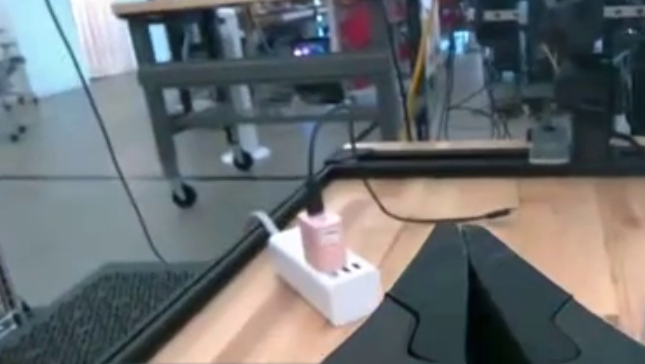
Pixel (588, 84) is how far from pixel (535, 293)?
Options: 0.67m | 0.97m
0.67m
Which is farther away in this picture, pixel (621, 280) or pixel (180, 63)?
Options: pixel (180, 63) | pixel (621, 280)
pixel (180, 63)
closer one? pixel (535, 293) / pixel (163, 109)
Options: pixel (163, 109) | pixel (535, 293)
pixel (535, 293)
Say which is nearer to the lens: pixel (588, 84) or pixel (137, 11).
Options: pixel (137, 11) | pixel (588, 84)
pixel (588, 84)
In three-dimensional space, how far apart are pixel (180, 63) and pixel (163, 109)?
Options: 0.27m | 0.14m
0.27m
